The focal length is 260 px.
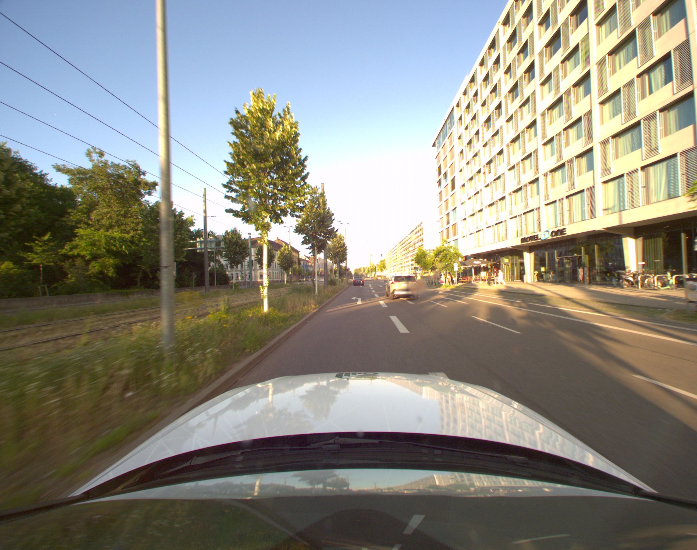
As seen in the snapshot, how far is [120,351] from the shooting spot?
412cm

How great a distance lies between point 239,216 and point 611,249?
40.7 m

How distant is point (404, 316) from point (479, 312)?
3.35 m

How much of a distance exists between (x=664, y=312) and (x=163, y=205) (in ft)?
50.0

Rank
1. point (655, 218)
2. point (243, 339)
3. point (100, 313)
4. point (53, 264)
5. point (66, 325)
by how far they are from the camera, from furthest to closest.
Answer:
point (53, 264) → point (655, 218) → point (100, 313) → point (66, 325) → point (243, 339)

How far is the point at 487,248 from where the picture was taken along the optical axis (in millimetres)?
35469

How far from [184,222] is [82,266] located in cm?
1333

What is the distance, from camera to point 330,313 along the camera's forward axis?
10845 mm

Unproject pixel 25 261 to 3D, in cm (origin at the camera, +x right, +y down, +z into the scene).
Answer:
(-3085, -113, 2452)

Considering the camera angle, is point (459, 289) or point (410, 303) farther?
point (459, 289)

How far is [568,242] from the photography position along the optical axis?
80.4 feet

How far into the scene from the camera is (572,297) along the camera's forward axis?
14.7 metres

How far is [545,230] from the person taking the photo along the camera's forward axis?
954 inches

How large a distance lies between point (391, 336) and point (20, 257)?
3672 cm

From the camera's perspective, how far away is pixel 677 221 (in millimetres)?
16012

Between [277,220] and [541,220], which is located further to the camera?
[541,220]

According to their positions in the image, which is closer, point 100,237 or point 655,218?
point 655,218

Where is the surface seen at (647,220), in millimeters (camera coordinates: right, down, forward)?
(18371, -3253, 16281)

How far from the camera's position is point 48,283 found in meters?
25.4

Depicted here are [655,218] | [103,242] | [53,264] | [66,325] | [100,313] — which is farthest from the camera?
[103,242]

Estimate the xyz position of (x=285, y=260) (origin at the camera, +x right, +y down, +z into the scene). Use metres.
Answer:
(-12.70, -2.30, 48.67)

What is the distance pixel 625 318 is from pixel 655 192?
12.6 meters

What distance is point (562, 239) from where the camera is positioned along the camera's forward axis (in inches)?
992
